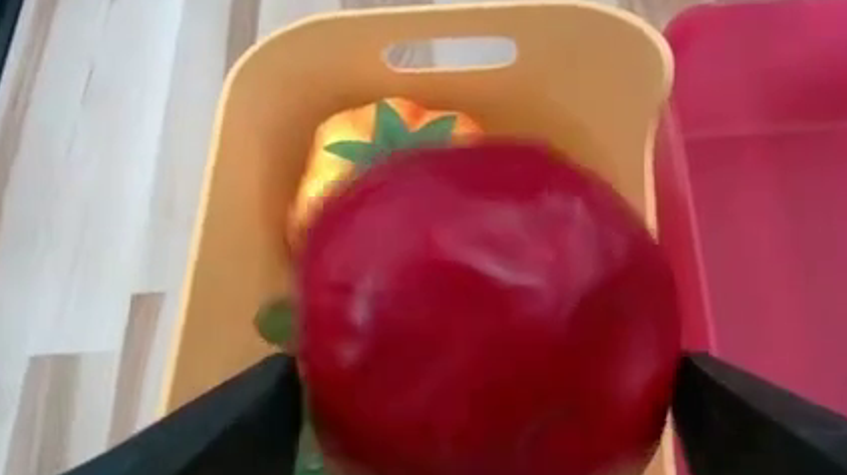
TCP correction for the orange tub at 237,169 ... Left 2.9 inches, then up 0.5 inches.
the orange tub at 237,169 depth (from camera) ... 8.3 inches.
